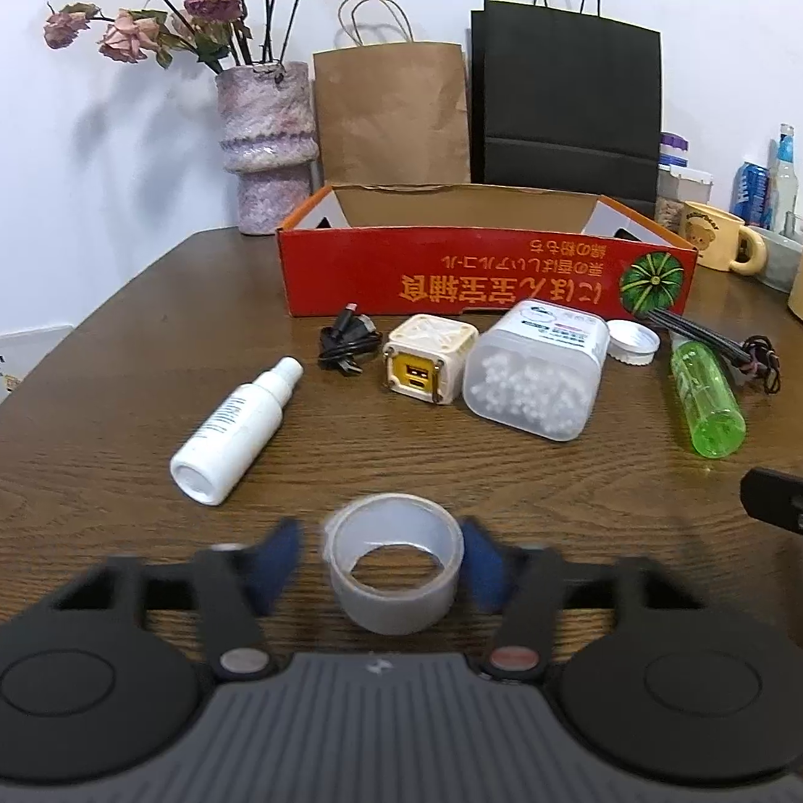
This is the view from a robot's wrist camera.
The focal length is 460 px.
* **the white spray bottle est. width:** 0.03 m
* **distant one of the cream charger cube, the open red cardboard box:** The open red cardboard box
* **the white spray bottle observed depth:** 0.20 m
